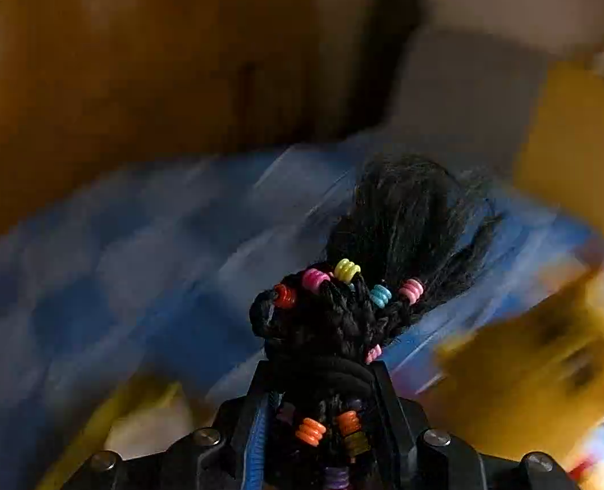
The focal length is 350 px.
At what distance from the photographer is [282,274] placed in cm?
49.6

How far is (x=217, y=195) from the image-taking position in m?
0.665

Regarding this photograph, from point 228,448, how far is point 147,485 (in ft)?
0.076

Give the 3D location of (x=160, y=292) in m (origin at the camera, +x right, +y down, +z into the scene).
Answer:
(-0.205, 0.065, 0.473)

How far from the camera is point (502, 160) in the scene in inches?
27.50

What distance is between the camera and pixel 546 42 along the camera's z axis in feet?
2.174

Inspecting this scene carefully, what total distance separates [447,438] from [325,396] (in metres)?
0.036

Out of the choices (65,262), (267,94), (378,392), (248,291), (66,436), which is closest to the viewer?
(378,392)

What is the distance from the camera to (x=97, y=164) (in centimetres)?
84.1

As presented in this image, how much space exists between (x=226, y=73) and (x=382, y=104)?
49.6cm

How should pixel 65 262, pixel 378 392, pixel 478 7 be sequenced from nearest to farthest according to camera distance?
pixel 378 392
pixel 65 262
pixel 478 7

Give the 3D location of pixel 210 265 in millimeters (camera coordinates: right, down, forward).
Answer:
(-137, 29, 512)

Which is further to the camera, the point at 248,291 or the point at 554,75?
the point at 554,75

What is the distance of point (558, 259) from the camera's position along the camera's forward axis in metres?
0.476

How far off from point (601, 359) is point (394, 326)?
12.8 centimetres

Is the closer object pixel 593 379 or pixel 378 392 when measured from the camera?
pixel 378 392

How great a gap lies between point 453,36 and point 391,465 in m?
0.933

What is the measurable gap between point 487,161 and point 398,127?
254mm

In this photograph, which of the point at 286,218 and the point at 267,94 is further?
the point at 267,94

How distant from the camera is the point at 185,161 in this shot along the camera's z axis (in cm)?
79.3

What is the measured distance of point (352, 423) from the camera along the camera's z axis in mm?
87

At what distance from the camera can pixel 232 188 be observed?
685 mm

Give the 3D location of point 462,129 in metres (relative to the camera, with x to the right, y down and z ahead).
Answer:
(0.379, -0.287, 0.750)
